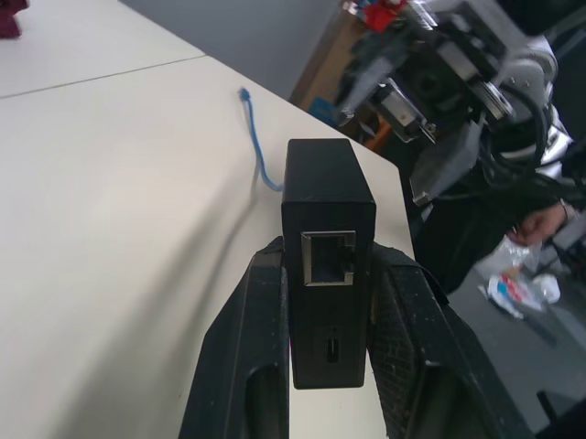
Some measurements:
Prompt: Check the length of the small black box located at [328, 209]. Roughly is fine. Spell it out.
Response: Three inches.

